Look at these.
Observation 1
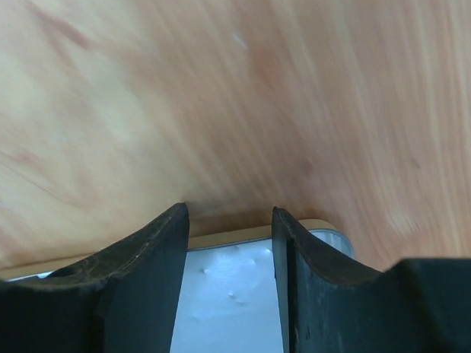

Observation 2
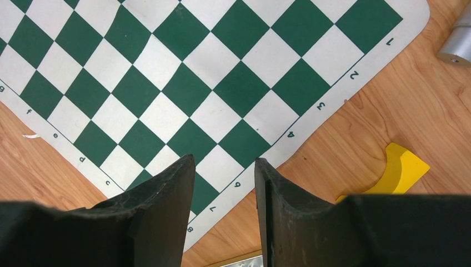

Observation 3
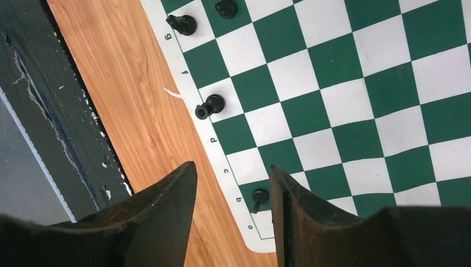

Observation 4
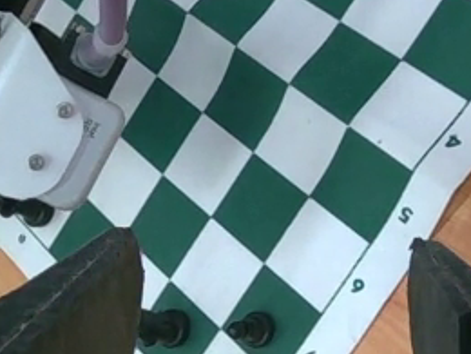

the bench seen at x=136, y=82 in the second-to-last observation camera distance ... 28.8cm
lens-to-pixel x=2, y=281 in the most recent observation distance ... 44.4cm
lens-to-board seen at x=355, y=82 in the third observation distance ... 22.4cm
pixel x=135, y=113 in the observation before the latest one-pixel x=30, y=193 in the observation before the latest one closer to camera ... Pixel x=135, y=113 in the observation before the latest one
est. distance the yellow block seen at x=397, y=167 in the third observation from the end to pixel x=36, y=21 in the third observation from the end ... 35.8cm
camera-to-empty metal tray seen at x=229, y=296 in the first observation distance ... 16.6cm
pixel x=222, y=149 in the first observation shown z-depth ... 13.9cm
